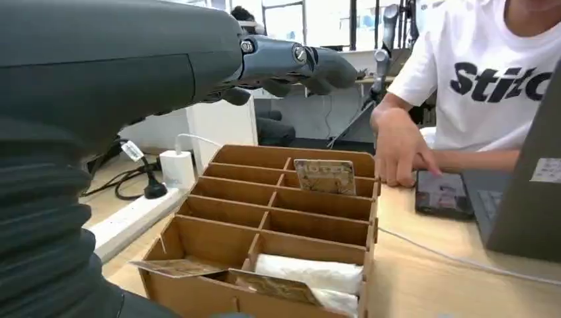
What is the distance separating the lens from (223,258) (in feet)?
0.99

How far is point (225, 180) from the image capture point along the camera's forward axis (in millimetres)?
316

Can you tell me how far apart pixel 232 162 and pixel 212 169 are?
2.8 centimetres

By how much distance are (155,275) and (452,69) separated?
64.3 cm

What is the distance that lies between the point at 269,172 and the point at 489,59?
50.9cm

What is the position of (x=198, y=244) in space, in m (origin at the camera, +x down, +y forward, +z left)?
(0.091, 0.307, 0.094)

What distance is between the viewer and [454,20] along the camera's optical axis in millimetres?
562

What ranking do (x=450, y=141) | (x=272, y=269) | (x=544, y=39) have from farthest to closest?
1. (x=450, y=141)
2. (x=544, y=39)
3. (x=272, y=269)

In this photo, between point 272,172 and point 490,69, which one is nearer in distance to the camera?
point 272,172

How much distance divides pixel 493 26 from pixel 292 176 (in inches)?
20.15

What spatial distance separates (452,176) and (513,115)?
8.19 inches

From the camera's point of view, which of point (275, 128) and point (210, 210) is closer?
point (210, 210)

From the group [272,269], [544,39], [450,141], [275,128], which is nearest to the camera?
[272,269]

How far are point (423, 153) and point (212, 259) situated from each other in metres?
0.41

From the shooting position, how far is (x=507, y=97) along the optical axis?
1.800 feet

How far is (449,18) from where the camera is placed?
0.57 metres

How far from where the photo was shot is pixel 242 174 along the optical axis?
332 mm

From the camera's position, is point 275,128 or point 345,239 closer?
point 345,239

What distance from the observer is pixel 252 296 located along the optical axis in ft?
0.75

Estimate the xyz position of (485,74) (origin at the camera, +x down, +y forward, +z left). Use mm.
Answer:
(-168, 547, -392)

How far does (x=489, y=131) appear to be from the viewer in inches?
23.67

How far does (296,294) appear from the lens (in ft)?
0.68

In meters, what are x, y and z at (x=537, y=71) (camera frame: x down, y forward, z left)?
(-0.161, 0.505, -0.455)
